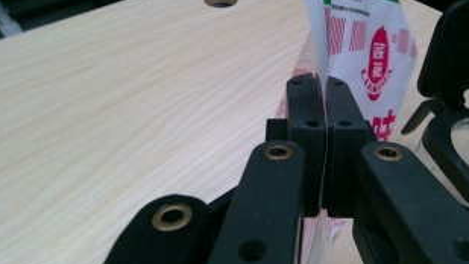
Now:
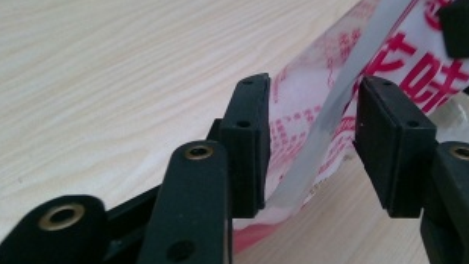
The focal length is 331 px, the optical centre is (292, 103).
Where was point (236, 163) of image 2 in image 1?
on the gripper
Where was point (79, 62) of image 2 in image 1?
[127, 168]
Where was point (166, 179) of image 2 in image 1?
on the gripper
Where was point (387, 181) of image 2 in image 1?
on the gripper
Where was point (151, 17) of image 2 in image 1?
[185, 113]
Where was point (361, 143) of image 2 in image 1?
on the gripper
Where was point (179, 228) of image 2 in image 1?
on the gripper
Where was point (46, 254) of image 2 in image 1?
on the gripper
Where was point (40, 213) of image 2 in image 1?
on the gripper
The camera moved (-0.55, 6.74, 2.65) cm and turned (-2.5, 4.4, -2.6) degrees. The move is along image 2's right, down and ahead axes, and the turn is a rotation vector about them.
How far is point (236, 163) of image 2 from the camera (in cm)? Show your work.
Match in image 1: it moves with the camera, so can't triangulate
Estimated depth ≈ 8.0 cm
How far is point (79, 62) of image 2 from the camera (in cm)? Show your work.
Match in image 1: (127, 168)
Lens distortion: small
Corrected for the turn = (127, 168) rotated by (2.5, -4.4, 2.6) degrees = (93, 147)
Shift in y = 147 - 62 = 85 px
Pixels from centre = 147 - 103 = 44 px
Depth = (focal length · move down - pixels from centre · move ahead) / shift = (331 · 6.74 - 44 · 2.65) / 85 = (2230.94 - 116.6) / 85 = 2114.34 / 85 = 24.9 cm
